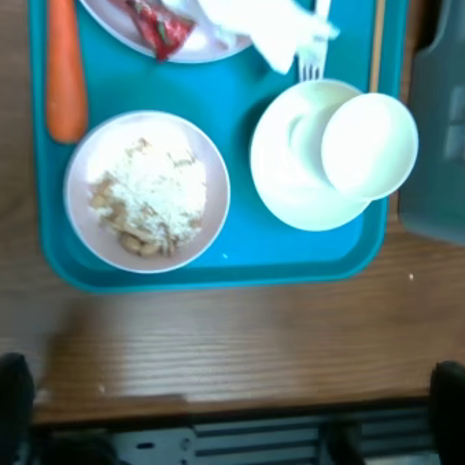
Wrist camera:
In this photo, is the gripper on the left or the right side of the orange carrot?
right

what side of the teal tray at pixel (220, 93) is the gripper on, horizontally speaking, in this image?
right

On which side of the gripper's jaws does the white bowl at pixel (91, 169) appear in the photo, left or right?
left

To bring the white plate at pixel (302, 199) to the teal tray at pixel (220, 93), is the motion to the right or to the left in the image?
left

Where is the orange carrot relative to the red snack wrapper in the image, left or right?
left

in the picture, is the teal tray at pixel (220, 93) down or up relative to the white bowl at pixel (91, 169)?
up

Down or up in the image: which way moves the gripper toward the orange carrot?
up

